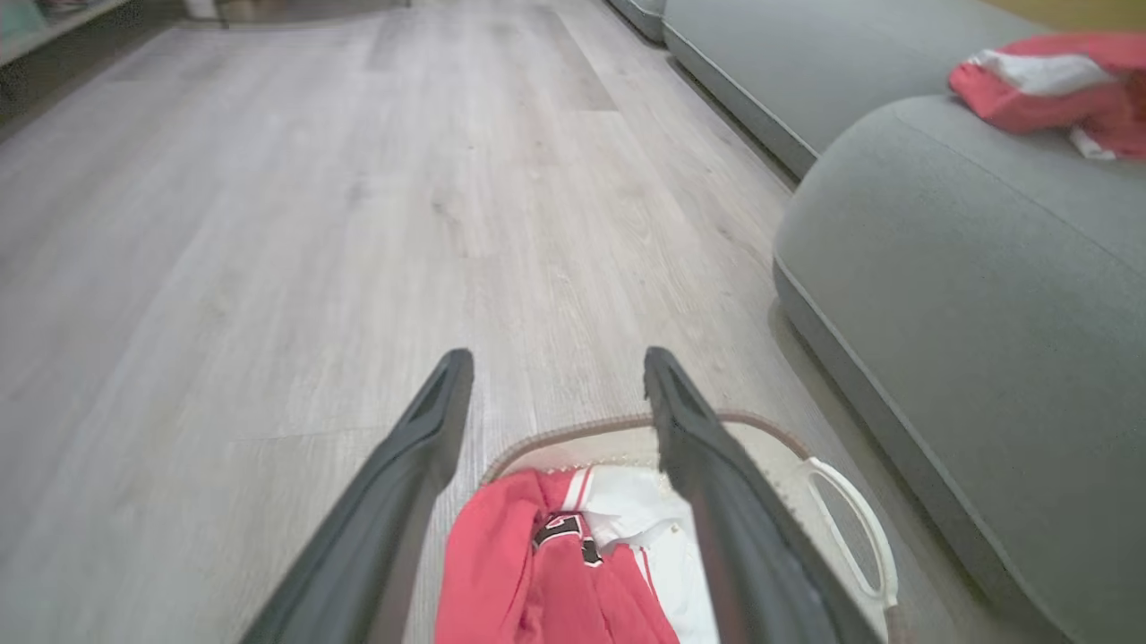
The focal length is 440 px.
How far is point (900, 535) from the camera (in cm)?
47.9
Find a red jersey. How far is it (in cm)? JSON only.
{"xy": [527, 571], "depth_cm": 30.1}
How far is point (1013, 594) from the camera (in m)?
0.35
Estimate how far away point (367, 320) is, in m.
0.65
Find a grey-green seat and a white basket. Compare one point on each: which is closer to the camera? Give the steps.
Grey-green seat: at (967, 267), depth ≈ 37.4 cm
White basket: at (851, 520), depth ≈ 33.3 cm
Comparison: 33.3 < 37.4
Answer: white basket
